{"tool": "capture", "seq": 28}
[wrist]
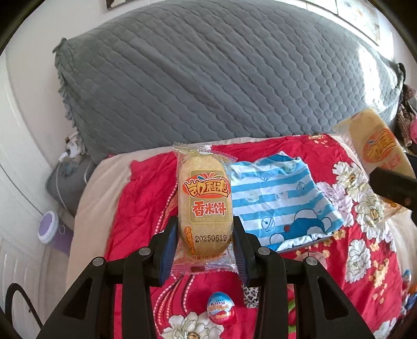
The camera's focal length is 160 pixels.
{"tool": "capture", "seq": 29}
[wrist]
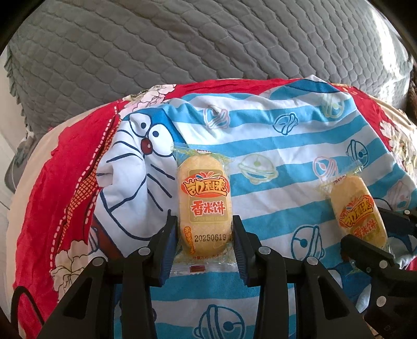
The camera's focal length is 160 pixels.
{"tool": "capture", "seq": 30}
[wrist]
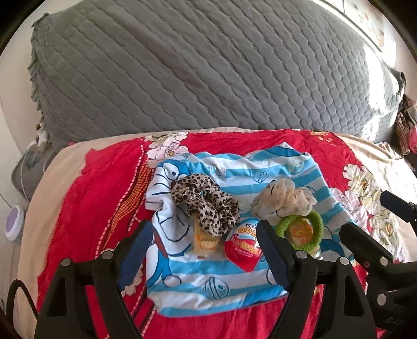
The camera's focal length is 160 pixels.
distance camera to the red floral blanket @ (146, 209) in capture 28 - 16.5 inches
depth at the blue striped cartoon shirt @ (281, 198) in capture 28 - 15.6 inches
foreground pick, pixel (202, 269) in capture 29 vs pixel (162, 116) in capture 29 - pixel (202, 269) in capture 29
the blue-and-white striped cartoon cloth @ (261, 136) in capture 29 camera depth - 7.2 inches
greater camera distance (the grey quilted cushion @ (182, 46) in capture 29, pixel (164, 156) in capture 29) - the grey quilted cushion @ (182, 46) in capture 29
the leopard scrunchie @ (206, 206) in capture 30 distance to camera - 8.2 inches
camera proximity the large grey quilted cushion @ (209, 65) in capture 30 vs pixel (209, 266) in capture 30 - pixel (209, 266) in capture 30
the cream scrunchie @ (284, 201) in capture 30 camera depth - 8.2 inches
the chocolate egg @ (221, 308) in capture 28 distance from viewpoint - 8.8 inches
